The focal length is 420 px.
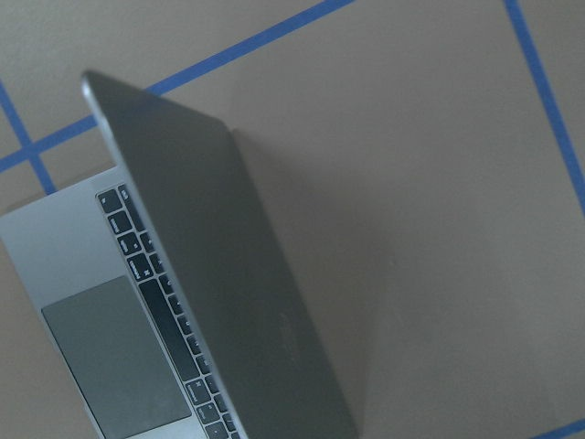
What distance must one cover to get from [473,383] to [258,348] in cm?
24.4

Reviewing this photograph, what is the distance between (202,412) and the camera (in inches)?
14.76

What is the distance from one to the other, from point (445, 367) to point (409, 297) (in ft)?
0.228

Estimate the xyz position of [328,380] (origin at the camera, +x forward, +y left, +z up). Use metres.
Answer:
(0.351, -0.030, -0.131)

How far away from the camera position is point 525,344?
0.357 metres

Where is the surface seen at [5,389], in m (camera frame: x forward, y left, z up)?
(0.388, 0.265, -0.155)

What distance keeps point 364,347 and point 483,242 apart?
132 mm

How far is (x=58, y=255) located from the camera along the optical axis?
365 mm

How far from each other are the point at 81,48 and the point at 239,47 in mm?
130

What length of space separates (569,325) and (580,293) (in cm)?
2.8

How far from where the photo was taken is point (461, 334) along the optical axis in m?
0.359

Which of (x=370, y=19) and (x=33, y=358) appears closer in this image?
(x=370, y=19)

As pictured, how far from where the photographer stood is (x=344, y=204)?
1.149 ft

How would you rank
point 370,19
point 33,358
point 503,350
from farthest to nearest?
point 33,358
point 503,350
point 370,19

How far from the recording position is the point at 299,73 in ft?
1.112

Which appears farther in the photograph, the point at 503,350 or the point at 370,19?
the point at 503,350

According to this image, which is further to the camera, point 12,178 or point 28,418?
point 28,418

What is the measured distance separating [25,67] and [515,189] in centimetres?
41.4

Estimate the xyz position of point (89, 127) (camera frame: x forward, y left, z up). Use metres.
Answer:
(0.355, 0.170, 0.078)

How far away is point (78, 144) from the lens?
14.04 inches

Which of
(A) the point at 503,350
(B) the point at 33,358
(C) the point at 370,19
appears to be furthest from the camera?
(B) the point at 33,358

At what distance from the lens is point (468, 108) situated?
0.335 m

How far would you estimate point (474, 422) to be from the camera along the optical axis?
368 millimetres
